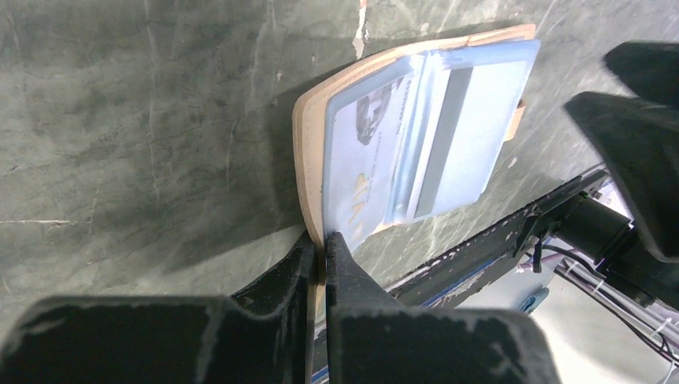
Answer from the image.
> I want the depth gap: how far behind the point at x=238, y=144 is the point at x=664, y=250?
2.7 cm
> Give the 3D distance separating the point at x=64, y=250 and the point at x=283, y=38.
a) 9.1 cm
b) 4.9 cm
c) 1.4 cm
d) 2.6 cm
a)
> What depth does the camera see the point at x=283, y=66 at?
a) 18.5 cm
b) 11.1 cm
b)
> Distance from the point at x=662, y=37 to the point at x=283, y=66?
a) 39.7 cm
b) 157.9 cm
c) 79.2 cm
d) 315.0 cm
a)
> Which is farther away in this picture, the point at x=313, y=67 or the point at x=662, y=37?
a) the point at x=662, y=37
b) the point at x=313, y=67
a)
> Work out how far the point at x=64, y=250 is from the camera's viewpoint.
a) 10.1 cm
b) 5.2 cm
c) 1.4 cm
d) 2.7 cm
a)
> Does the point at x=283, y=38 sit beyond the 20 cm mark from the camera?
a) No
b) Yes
a)
